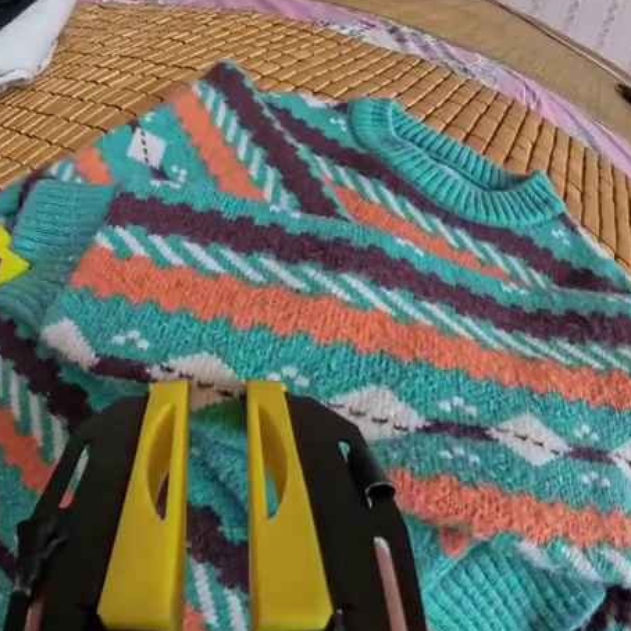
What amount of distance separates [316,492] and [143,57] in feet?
2.00

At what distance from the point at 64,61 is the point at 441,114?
1.785 feet

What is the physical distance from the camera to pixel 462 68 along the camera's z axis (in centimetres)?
56.8

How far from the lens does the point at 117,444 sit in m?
0.08

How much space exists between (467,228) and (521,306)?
0.255ft

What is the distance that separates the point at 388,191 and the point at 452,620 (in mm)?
291

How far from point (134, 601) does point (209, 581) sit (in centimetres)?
12.3

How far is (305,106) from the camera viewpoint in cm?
37.1

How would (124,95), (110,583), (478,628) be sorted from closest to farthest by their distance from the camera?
(110,583) → (478,628) → (124,95)

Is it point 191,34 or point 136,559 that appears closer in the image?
point 136,559

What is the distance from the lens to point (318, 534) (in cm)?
6.8

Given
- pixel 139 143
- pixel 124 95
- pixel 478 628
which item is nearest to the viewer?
pixel 478 628

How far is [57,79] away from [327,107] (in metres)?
0.39

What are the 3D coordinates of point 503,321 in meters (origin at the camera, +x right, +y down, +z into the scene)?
(0.124, 0.001, 0.247)

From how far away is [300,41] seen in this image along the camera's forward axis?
53.7 centimetres

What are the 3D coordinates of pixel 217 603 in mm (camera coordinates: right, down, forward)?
(-38, 129, 140)

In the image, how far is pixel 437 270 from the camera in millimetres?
261

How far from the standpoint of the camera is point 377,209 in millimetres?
302

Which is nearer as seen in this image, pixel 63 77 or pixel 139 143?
pixel 139 143

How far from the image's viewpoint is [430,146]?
1.205 feet

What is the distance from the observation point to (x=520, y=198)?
0.33m

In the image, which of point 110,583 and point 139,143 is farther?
point 139,143

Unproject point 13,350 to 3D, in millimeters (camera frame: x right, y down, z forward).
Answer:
(-183, 16, 190)
